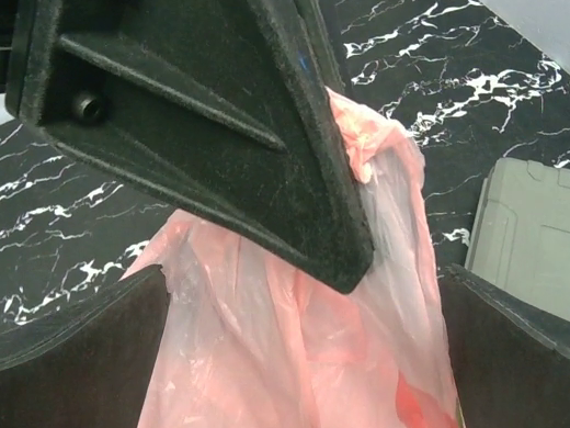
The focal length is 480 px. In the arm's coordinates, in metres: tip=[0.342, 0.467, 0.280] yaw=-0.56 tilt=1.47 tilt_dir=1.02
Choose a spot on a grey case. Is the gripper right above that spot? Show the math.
Grey case: at (554, 251)
Going straight down, the gripper lands at: (282, 269)
Error right in the picture ~ 0.188 m
Error up in the picture ~ 0.111 m
Picture right, in the arm's axes = (cos(yaw), sin(yaw)) = (cos(-0.56), sin(-0.56)) = (0.847, -0.531)
Picture up, in the arm's axes = (-sin(yaw), cos(yaw)) = (0.531, 0.847)
Move = error right * picture right + error up * picture up = 0.188 * (0.847, -0.531) + 0.111 * (0.531, 0.847) = (0.218, -0.006) m
Goal = tip + move = (0.342, 0.467) + (0.218, -0.006) = (0.560, 0.461) m
Distance to move = sqrt(0.218**2 + (-0.006)**2) = 0.218 m
Lined up (within 0.02 m)? 0.218 >= 0.02, so no
